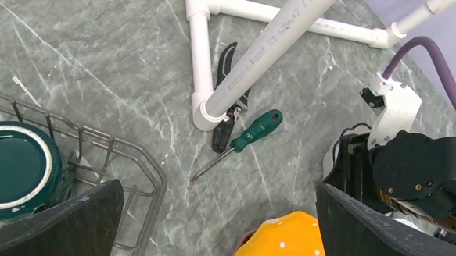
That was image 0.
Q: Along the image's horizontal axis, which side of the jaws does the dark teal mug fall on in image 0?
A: Left.
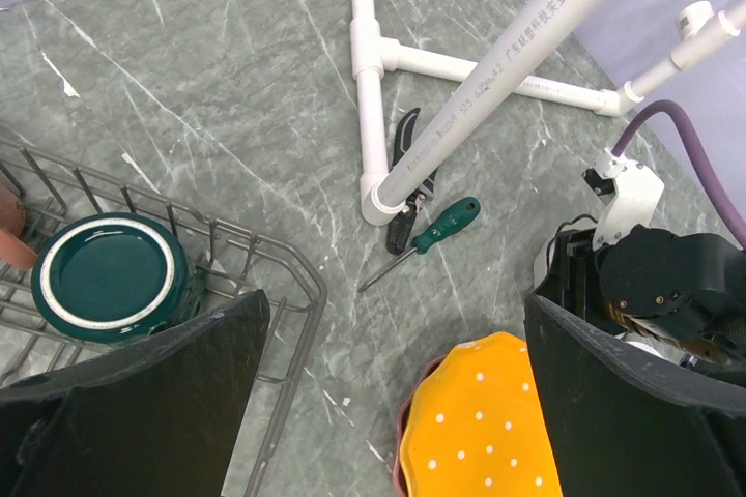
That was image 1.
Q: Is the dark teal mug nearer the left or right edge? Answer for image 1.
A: Left.
